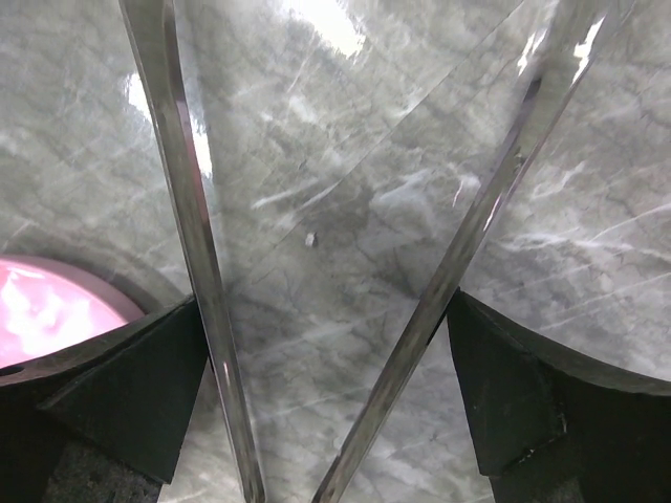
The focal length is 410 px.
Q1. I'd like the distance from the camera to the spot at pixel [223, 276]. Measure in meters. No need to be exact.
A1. Around 0.15 m

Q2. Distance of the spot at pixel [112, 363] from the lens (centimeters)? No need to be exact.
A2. Around 9 cm

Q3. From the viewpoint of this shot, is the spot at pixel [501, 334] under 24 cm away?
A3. Yes

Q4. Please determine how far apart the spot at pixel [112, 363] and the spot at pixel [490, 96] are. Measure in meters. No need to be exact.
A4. Around 0.13 m

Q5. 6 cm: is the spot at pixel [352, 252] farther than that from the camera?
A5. Yes

